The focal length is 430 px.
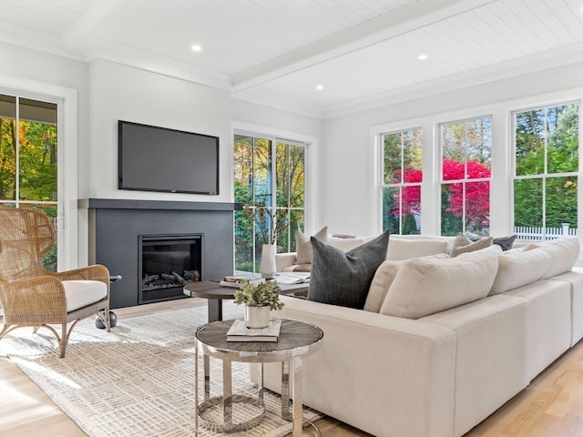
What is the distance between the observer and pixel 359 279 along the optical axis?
2047 mm

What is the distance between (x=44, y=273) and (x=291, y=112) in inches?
171

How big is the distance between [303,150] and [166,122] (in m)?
2.64

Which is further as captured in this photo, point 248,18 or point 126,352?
point 248,18

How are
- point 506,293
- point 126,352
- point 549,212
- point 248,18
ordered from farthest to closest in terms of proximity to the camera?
point 549,212, point 248,18, point 126,352, point 506,293

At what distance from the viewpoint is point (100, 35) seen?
3971mm

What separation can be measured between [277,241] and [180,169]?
2.18 m

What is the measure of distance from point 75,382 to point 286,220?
4.54 metres

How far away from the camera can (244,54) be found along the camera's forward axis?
4.80 meters

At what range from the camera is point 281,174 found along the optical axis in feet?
22.1

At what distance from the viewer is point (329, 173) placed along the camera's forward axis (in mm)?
7059

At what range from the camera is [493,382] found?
198 cm

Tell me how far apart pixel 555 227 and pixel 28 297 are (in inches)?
201

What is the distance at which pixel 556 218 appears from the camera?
4.78m

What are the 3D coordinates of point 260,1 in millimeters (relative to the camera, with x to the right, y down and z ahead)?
(-262, -1813, 3602)

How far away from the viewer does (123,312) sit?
440 centimetres

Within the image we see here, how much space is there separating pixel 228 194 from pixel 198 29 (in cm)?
214

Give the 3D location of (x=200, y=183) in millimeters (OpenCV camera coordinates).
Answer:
(-1119, -433, 5328)

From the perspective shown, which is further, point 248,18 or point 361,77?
point 361,77

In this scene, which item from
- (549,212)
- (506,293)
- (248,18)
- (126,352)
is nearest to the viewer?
(506,293)

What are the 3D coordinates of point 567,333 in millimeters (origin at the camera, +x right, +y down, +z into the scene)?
(1880, 783, 2934)

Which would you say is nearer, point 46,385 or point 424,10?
point 46,385

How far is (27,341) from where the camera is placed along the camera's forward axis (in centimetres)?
329
